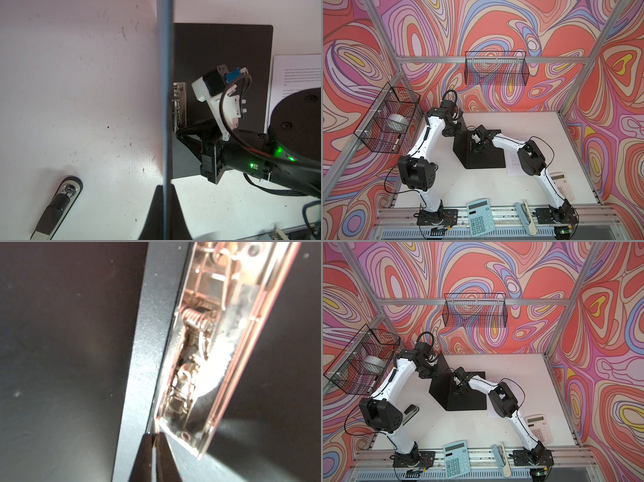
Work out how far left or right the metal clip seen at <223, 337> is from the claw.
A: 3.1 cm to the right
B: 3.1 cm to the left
A

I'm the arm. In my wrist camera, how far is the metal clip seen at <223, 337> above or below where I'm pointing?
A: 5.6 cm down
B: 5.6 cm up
B

